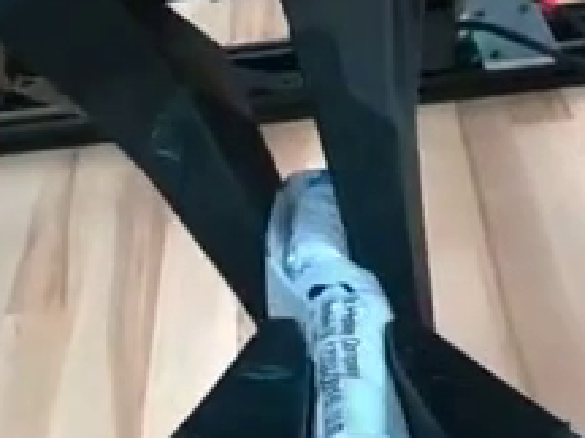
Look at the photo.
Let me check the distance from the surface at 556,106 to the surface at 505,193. Approx. 9.2 centimetres.
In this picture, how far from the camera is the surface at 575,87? Approx. 58.9 centimetres.
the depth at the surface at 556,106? Approx. 57.6 centimetres.
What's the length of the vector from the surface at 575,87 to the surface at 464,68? Approx. 7.6 centimetres.
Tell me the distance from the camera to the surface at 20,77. Approx. 14.0 centimetres.
